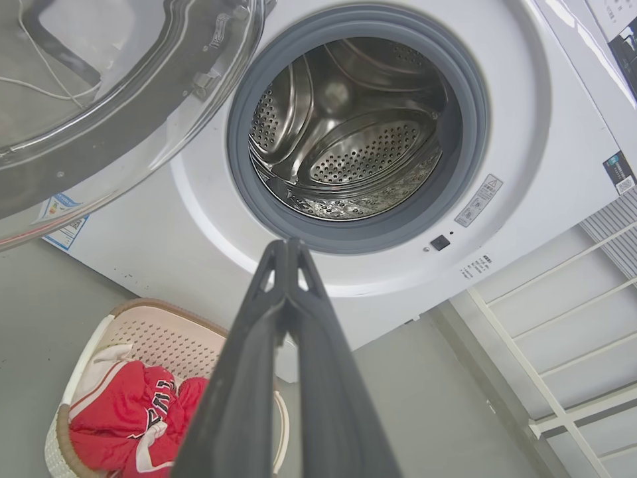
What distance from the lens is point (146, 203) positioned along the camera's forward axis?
46.1 cm

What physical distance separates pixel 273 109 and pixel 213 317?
0.48 metres

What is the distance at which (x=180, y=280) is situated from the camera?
55.0 centimetres

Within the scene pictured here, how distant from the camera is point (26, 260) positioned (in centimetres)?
49.4

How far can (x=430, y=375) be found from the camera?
1.30m

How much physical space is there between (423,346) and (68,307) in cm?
129.6

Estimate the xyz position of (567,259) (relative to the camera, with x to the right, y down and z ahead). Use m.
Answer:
(1.141, 0.096, 1.555)

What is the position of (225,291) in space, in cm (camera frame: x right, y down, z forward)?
(-16.4, 9.2, 56.3)

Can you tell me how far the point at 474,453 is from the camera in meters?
1.20

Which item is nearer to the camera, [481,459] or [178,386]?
[178,386]

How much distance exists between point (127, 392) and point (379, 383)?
2.565ft

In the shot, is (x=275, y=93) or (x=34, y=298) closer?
(x=34, y=298)

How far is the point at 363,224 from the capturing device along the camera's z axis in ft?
1.79

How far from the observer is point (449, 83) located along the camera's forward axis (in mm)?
393

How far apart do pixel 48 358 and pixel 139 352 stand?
0.13 meters

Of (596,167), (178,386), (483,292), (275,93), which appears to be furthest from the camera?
(483,292)

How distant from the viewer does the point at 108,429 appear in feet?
1.31

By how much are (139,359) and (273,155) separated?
1.781 ft

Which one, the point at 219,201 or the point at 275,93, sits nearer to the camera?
the point at 219,201

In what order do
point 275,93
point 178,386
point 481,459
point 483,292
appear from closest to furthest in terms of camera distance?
1. point 178,386
2. point 275,93
3. point 481,459
4. point 483,292

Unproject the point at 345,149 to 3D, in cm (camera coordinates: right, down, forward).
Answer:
(6.5, -22.1, 81.0)

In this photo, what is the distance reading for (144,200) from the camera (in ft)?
1.50

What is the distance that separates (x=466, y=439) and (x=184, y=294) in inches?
46.33
